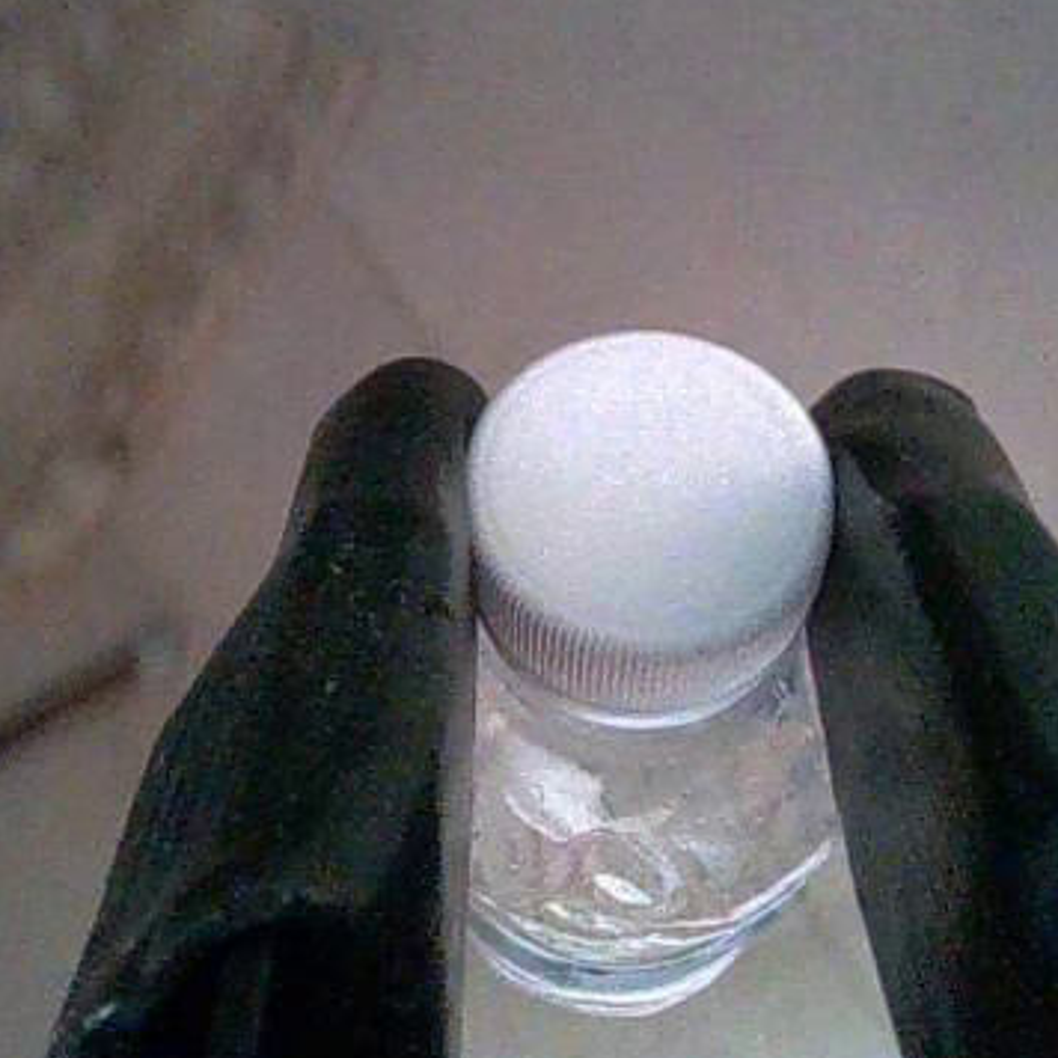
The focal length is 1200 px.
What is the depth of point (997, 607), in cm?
6.7
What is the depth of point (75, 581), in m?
0.778
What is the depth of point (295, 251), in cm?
74.1
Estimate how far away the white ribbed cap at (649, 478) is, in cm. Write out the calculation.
Actual span ≈ 2.8 cm
Edge pixels: (649, 334), (649, 714)
Span in pixels = 714 - 334 = 380 px
Depth = focal length × actual span / span in pixels = 1200 × 2.8 / 380 = 8.8 cm
